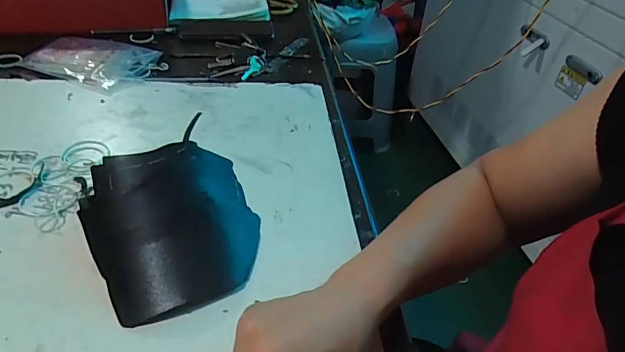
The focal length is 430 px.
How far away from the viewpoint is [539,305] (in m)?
0.231

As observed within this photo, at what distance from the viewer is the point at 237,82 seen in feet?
2.070

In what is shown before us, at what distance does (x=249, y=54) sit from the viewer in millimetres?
679

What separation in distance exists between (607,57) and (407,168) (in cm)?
89.3

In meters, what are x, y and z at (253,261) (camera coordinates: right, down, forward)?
(-0.053, 0.076, 0.383)

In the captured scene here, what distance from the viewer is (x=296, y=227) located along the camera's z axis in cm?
42.5

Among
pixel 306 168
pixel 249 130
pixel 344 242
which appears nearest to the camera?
pixel 344 242

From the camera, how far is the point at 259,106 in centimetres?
58.0

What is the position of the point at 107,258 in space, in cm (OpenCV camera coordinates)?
(-17.4, 7.0, 36.2)

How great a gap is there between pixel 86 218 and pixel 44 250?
45 mm

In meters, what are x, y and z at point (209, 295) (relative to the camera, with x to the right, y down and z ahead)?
(-0.084, 0.097, 0.351)

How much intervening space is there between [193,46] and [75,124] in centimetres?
27.0

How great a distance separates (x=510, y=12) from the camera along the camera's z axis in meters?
1.383

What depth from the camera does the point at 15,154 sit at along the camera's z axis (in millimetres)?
474

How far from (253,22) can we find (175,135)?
36.3 cm

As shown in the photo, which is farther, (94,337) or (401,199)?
(401,199)

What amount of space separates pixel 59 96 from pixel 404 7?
218.7 centimetres

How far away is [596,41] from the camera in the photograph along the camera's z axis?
976 mm

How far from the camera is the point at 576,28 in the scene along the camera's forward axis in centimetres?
101.2

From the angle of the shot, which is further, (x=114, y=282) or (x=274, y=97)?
(x=274, y=97)

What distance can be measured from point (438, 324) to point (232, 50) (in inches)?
20.00

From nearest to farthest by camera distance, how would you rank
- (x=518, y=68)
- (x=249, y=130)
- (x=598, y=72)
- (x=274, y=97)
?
(x=249, y=130) < (x=274, y=97) < (x=598, y=72) < (x=518, y=68)

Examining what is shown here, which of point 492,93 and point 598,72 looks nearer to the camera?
point 598,72
